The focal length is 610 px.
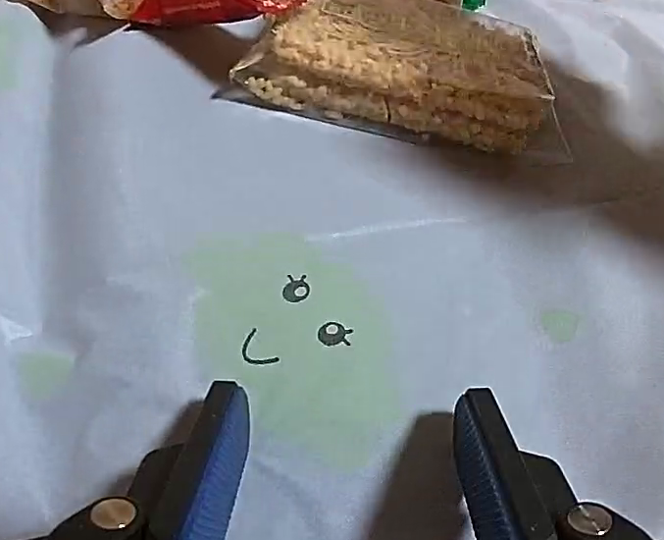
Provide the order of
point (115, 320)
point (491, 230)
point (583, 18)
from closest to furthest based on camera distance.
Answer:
point (115, 320) < point (491, 230) < point (583, 18)

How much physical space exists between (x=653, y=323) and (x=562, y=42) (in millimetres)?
170

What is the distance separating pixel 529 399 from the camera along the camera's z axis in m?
0.135

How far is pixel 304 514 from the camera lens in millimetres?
113

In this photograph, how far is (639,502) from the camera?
0.399 ft

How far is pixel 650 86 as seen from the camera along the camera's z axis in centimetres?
25.2

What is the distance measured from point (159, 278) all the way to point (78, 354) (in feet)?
0.090

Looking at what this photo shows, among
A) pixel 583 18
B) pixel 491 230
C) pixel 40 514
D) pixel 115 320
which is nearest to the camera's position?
pixel 40 514

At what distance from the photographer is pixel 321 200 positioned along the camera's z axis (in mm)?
166

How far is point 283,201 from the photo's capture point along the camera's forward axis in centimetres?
16.4

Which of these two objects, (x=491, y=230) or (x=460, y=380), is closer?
(x=460, y=380)

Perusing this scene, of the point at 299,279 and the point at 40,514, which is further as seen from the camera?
the point at 299,279

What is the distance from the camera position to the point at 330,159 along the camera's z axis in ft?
0.582

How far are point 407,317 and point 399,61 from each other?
3.52 inches

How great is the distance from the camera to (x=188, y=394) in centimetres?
12.4

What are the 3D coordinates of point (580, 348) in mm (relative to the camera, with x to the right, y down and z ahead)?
(64, 21, 147)

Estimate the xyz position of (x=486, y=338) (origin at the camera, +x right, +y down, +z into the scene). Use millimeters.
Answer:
(38, 17, 145)

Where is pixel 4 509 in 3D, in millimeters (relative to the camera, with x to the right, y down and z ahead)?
(-66, 49, 101)

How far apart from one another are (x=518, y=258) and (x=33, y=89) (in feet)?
0.559

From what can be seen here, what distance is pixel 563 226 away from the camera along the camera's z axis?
0.175 metres

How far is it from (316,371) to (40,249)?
0.258ft

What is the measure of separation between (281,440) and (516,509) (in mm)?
57
